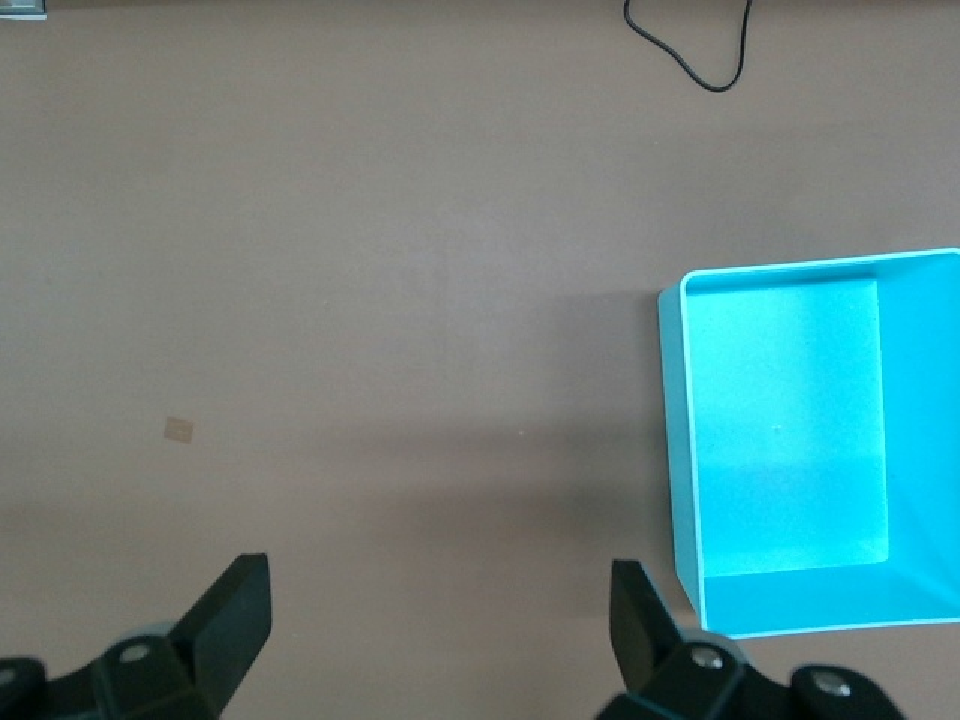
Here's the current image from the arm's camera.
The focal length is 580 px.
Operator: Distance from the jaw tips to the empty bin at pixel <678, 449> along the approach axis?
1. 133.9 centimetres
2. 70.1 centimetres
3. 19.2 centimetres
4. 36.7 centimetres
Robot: 4
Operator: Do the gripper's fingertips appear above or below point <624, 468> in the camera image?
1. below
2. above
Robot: 1
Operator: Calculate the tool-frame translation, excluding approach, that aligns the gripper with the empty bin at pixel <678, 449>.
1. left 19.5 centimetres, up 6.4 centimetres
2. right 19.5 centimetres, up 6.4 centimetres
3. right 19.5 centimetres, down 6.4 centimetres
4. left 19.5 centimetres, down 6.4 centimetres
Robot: 3
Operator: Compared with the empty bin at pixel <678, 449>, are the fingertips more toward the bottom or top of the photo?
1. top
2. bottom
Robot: 2
